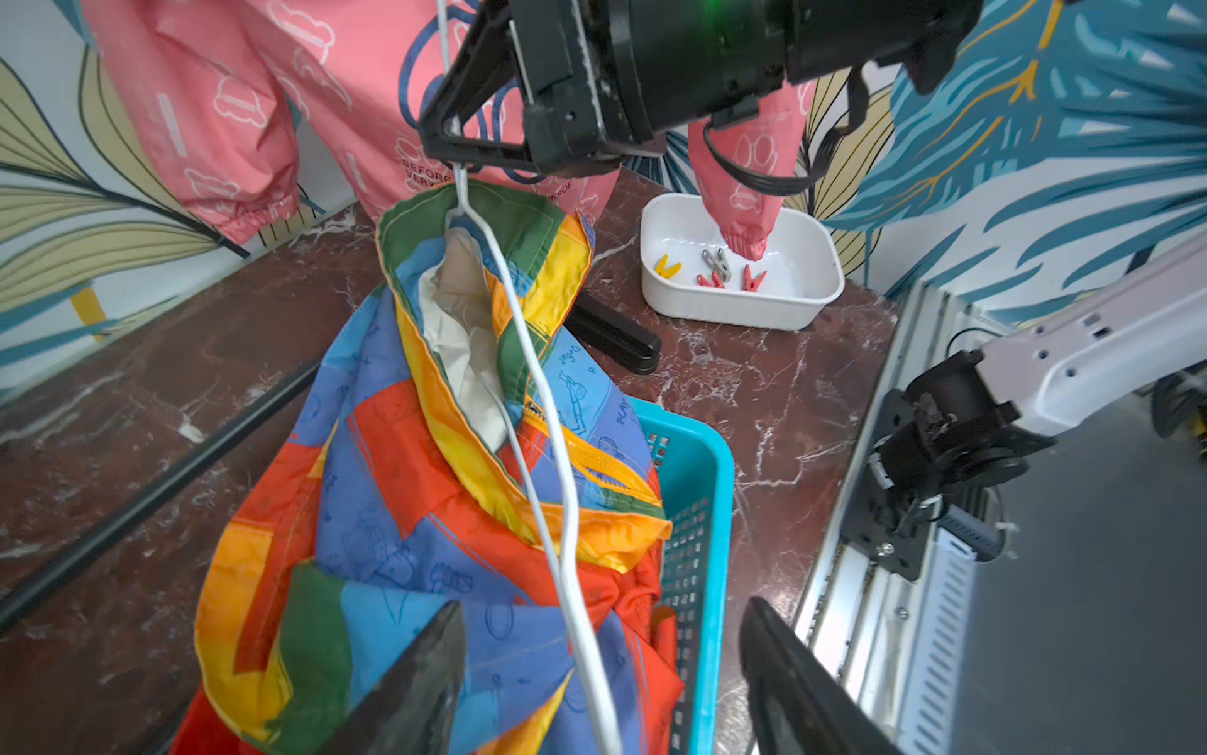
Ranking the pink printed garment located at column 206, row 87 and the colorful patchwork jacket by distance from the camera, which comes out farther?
pink printed garment
